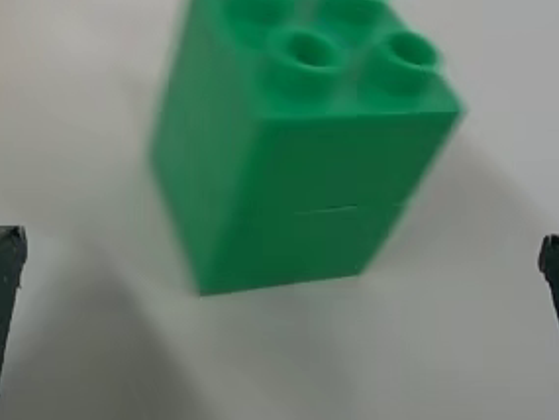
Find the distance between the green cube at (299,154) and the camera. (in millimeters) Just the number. 110
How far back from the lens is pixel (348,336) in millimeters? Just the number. 126
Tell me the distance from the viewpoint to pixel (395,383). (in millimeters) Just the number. 122
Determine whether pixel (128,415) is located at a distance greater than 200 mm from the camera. nope
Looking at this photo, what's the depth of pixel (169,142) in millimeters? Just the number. 134
